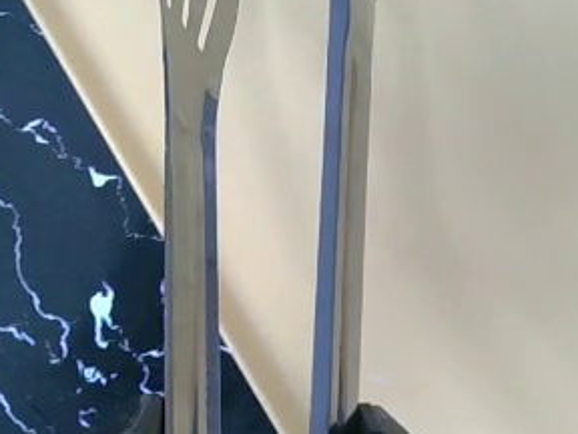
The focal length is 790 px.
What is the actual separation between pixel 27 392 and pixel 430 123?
18.6 cm

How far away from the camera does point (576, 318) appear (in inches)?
8.71

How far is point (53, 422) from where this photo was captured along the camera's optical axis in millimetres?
296

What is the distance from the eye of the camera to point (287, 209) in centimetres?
25.4

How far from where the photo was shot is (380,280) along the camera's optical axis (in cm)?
24.3

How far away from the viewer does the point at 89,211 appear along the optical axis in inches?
11.32

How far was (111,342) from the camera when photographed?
0.285 m

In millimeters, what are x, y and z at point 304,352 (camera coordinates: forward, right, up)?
(252, 5, -44)

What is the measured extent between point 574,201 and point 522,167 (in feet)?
0.057

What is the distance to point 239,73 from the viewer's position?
0.850ft

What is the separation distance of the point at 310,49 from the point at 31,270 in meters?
0.136

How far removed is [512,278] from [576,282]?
1.8 centimetres

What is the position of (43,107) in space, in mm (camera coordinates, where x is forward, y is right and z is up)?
(294, -91, 40)

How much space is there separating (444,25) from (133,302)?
0.460 ft

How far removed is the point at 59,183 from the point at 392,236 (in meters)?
0.129

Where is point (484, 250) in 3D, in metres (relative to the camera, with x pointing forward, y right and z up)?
(0.231, 0.057, -0.010)

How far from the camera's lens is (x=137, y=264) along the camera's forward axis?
280 millimetres

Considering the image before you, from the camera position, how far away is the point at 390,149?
0.241 metres
